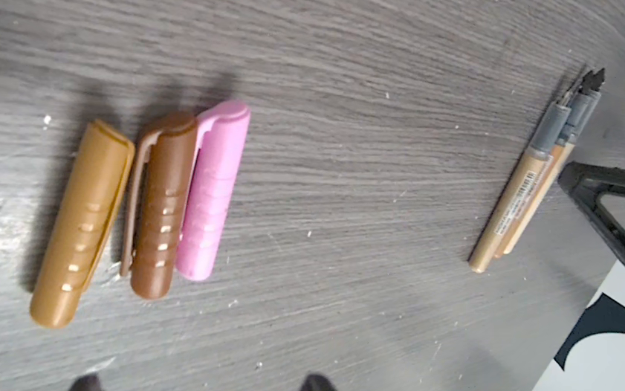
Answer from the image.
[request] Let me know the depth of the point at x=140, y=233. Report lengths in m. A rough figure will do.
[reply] Around 0.15 m.
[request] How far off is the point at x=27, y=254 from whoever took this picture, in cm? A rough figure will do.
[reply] Looks like 13 cm.
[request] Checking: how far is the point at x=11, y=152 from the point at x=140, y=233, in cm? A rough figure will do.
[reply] Straight line: 5 cm.
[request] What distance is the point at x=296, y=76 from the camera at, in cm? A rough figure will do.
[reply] It's roughly 17 cm from the lens.
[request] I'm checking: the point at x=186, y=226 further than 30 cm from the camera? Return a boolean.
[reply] false
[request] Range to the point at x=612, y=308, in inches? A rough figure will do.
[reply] I'd say 31 in.
